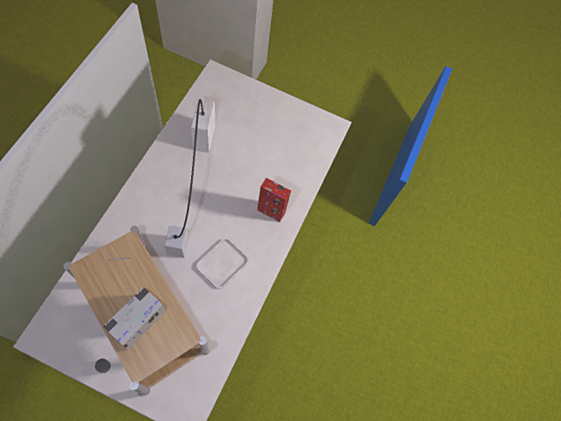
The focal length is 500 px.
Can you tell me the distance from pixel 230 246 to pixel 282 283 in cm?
82.7

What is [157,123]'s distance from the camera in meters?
2.431

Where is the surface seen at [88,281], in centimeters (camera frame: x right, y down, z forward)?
(-49.6, 18.5, 128.9)

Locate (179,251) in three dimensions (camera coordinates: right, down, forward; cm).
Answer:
(-30.3, 12.2, 148.7)

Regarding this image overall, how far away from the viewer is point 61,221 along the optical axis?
1969mm

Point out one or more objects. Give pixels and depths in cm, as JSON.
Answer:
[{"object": "tray", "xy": [223, 263], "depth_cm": 154.4}, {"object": "box", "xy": [273, 199], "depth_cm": 150.1}]

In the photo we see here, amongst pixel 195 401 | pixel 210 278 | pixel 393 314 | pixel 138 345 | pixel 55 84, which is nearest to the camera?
pixel 138 345

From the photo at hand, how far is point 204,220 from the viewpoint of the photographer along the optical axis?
1599 mm

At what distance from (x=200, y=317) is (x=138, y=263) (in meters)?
0.272

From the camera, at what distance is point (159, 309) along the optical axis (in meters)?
1.208

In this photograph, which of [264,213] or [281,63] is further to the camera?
[281,63]

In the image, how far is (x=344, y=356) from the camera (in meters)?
2.239

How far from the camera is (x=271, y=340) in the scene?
223.5 centimetres

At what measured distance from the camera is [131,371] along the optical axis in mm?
1213

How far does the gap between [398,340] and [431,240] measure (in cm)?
54.4

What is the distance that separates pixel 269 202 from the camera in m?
1.529

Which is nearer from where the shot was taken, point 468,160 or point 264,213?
point 264,213

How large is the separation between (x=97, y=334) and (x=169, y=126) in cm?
72.5
